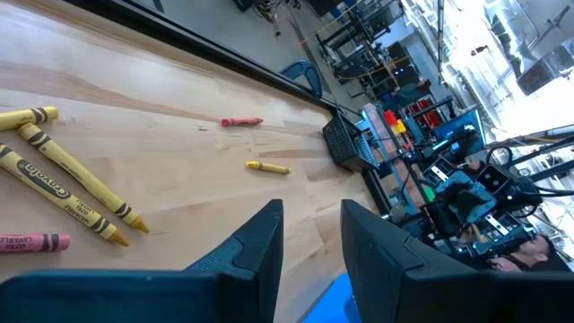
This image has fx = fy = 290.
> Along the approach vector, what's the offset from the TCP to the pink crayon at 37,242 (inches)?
The pink crayon at 37,242 is 0.9 in ahead.
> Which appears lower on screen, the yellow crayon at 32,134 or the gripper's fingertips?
In the camera image, the gripper's fingertips appear lower than the yellow crayon at 32,134.
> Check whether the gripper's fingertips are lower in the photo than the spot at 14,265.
No.
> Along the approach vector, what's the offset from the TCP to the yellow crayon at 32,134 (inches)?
The yellow crayon at 32,134 is 2.5 in ahead.
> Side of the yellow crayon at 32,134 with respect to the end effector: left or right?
Left.
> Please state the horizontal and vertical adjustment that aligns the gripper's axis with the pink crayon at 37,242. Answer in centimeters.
Shift 13.5 cm to the left and 3.0 cm down.
